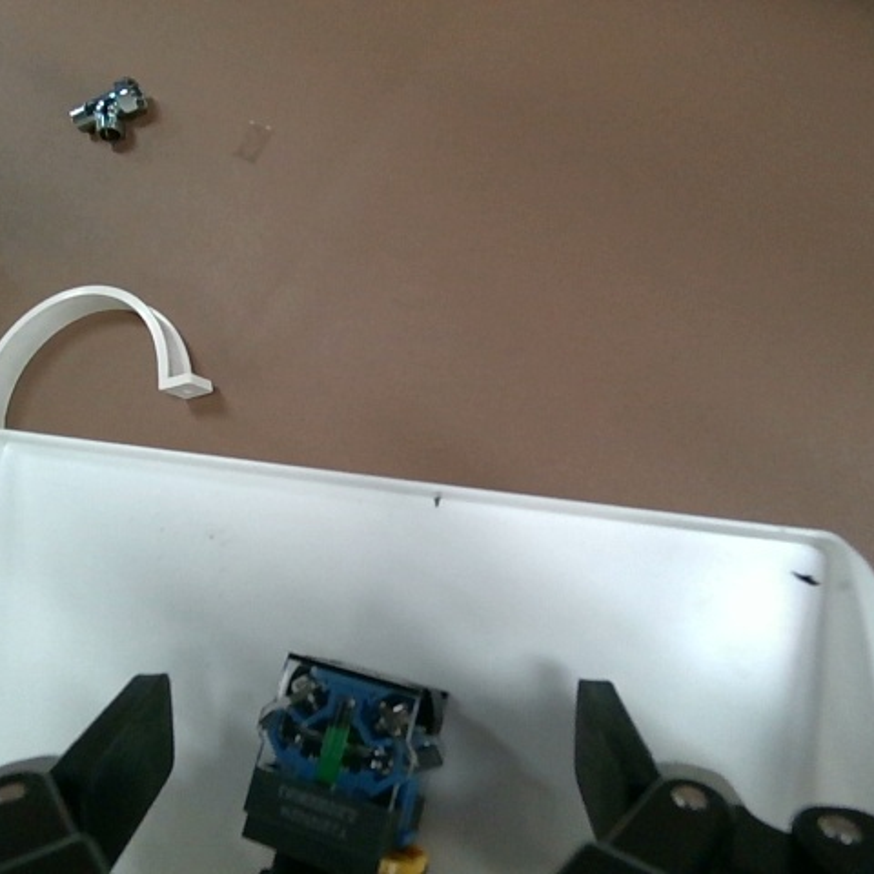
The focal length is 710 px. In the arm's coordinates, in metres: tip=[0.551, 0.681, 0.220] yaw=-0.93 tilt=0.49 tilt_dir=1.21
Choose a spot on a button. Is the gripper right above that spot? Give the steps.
Button: pixel (341, 751)
Spot straight below the gripper: (380, 696)
Error right in the image ≈ -0.006 m
Error up in the image ≈ -0.011 m
Image right, in the arm's axes = (cos(yaw), sin(yaw)) = (cos(-0.93), sin(-0.93)) = (0.598, -0.802)
Image up, in the arm's axes = (-sin(yaw), cos(yaw)) = (0.802, 0.598)
Move = error right × image right + error up × image up = -0.006 × (0.598, -0.802) + (-0.011) × (0.802, 0.598) = (-0.012, -0.002) m
Goal = tip + move = (0.551, 0.681) + (-0.012, -0.002) = (0.539, 0.679) m
Length of the move = √((-0.012)² + (-0.002)²) = 0.012 m
Lined up (within 0.02 m)? 0.012 < 0.02, so yes
